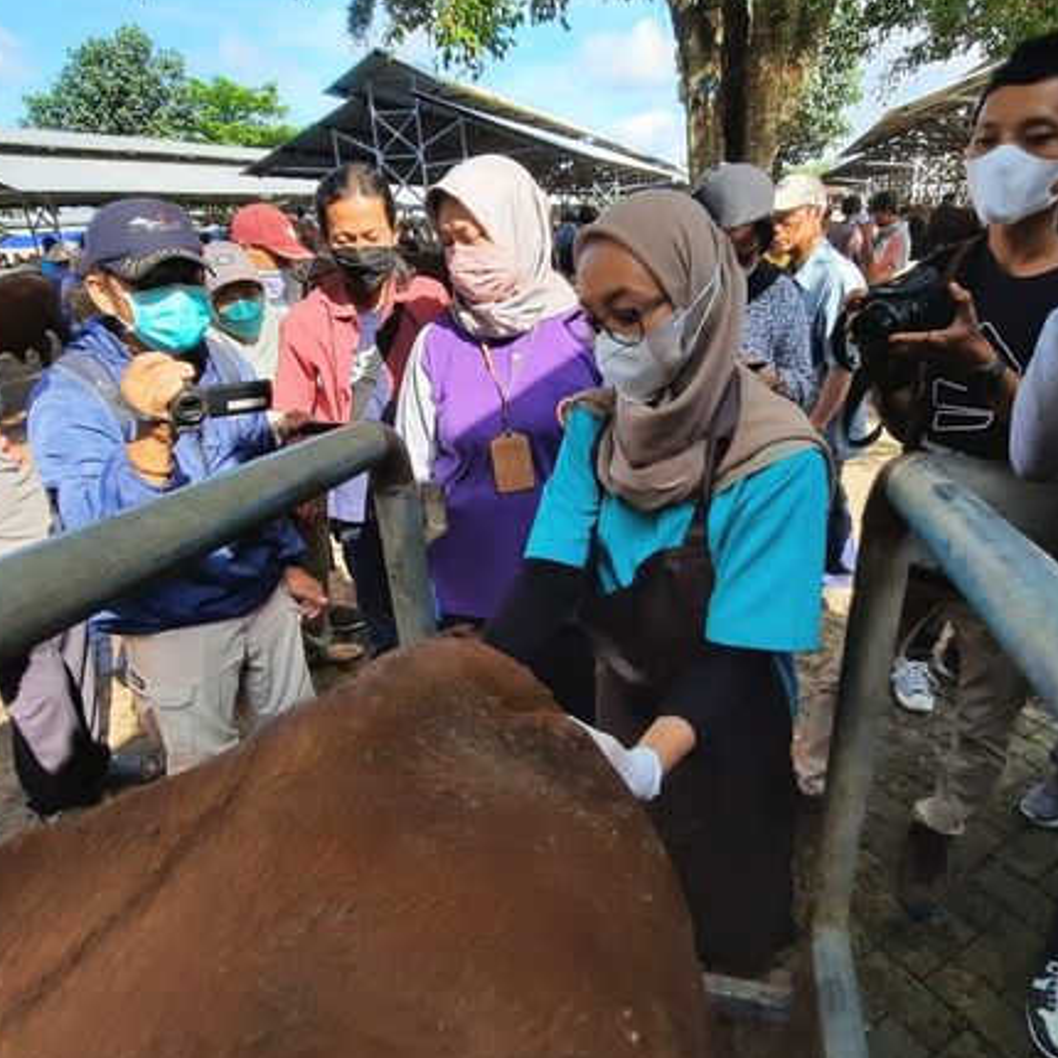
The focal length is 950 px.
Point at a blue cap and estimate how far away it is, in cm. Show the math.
Position in the image: (139, 237)
Endpoints: (82, 244), (198, 232)
Apparent size = √((198 − 82)² + (244 − 232)²) = 117 px
Actual size ≈ 19.5 cm
Depth = focal length × actual size / apparent size = 950 × 19.5 / 117 = 158.3 cm
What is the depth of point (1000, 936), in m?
1.596
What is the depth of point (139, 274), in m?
1.564
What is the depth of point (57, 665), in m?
1.745
